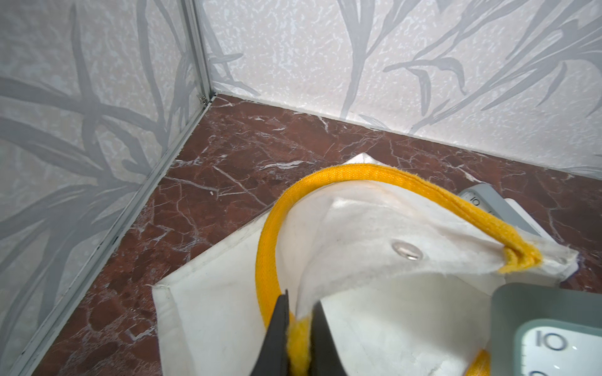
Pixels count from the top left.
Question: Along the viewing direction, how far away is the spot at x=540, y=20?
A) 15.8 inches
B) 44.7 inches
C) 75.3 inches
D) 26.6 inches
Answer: A

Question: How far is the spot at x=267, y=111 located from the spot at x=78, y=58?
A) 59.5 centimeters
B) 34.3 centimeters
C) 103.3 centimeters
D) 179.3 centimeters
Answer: B

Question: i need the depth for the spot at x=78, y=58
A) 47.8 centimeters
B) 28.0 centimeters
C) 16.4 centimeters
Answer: B

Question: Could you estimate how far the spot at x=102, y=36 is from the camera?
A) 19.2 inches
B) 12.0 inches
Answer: B

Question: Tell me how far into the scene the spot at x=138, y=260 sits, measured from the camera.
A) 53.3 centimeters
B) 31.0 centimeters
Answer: B

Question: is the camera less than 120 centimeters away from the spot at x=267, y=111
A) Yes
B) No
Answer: A

